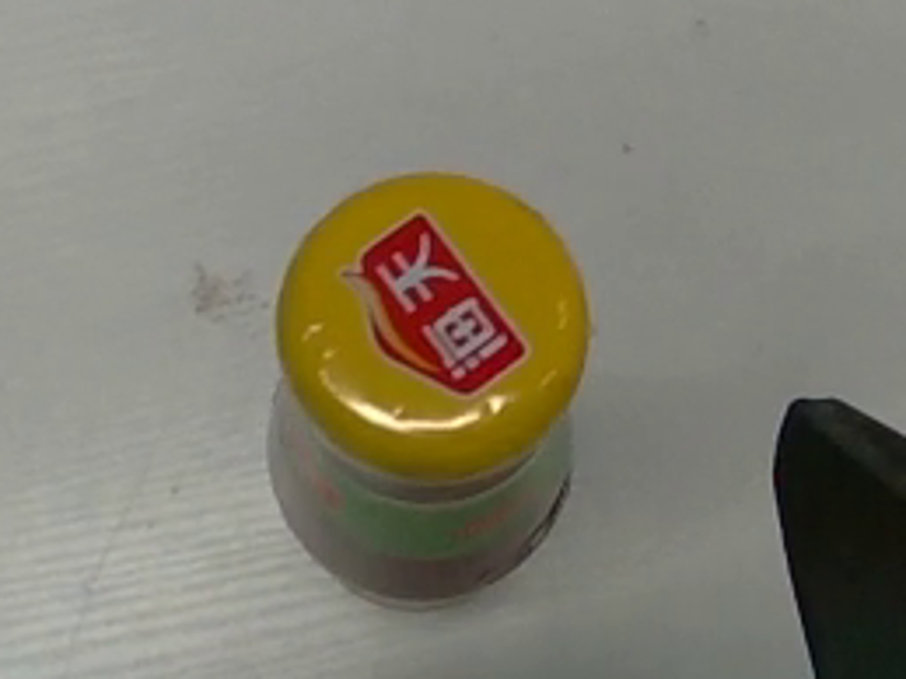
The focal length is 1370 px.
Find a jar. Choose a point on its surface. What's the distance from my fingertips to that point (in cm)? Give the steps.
Where the fingertips would meet: at (371, 426), depth ~ 14.9 cm
Jar: at (432, 327), depth ~ 14.0 cm
Forward = object depth - fingertip depth = 14.0 - 14.9 = -0.9 cm
Right of the fingertips ~ 0.6 cm
Down from the fingertips ~ -1.1 cm
Distance = sqrt(forward**2 + right**2 + down**2) = sqrt((-0.9)**2 + 0.6**2 + (-1.1)**2) = 1.5 cm
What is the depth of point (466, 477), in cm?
14.0
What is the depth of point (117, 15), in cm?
35.0
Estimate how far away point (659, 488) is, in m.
0.322
